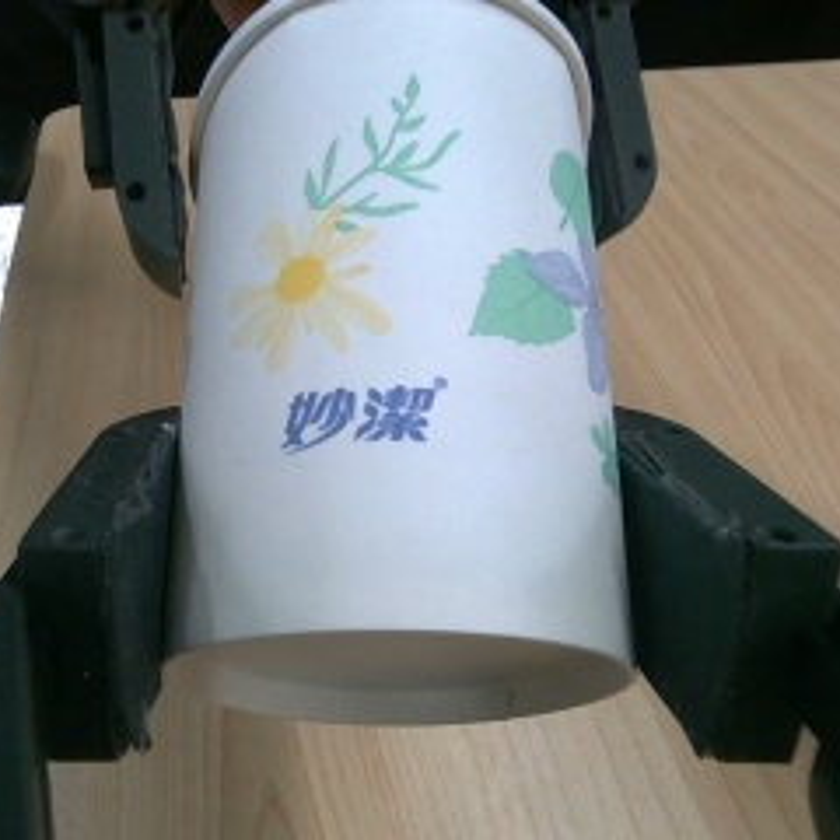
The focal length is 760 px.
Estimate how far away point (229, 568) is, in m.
0.069
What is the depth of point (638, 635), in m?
0.080
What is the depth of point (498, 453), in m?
0.068
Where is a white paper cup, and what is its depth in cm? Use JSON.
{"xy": [400, 565], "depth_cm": 6.4}
